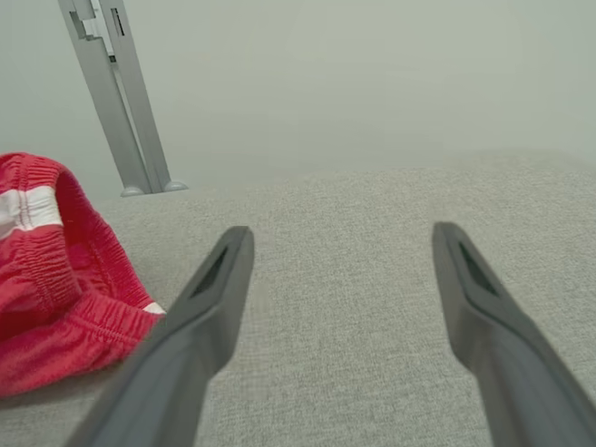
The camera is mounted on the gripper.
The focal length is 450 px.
distant one of the spot at (327, 248), the spot at (434, 337): The spot at (327, 248)
distance from the spot at (72, 117) to the elastic waistband near (46, 239): 52.5 centimeters
the spot at (72, 117) distance from lens: 66.6 centimeters
farther from lens, the spot at (270, 405) or the spot at (496, 199): The spot at (496, 199)
range to the elastic waistband near (46, 239): 21.4 centimeters
the spot at (346, 330) depth: 25.1 centimeters
